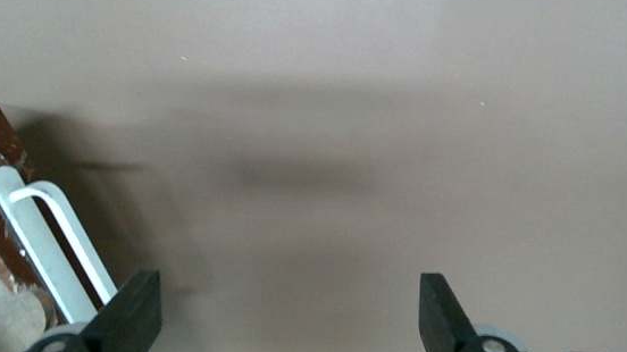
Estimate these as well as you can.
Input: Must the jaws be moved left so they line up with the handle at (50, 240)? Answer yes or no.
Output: yes
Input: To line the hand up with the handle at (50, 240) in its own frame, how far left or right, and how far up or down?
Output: Move the gripper 8.4 inches left and 3.3 inches down.
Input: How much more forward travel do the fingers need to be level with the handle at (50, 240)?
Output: The handle at (50, 240) is 7.6 inches ahead.
